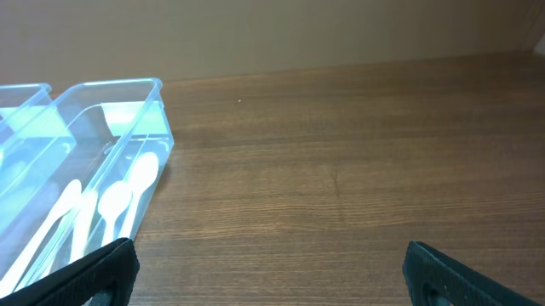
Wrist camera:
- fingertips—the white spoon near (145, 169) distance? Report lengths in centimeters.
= 30.9
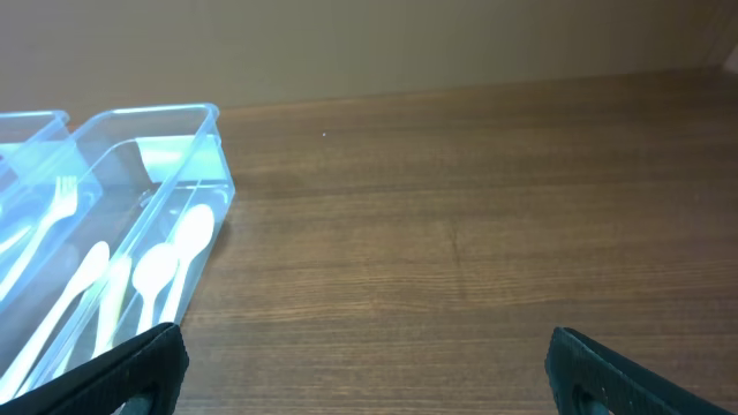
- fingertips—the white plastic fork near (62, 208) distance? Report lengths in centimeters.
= 43.3
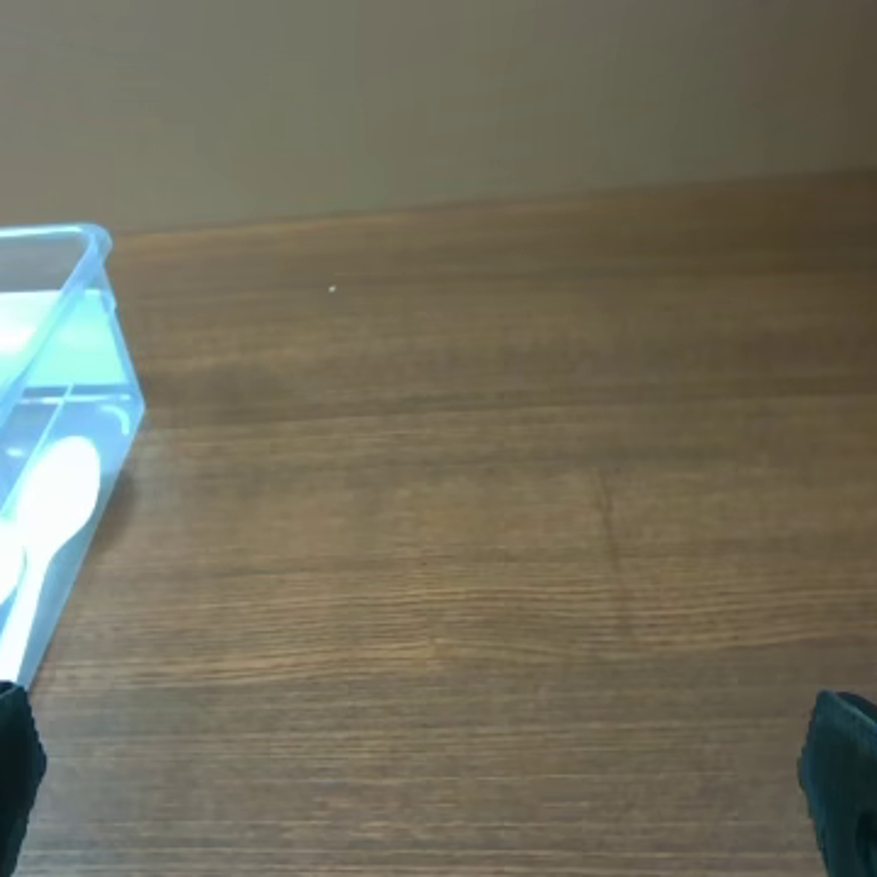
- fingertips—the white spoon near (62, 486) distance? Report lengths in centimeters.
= 31.0
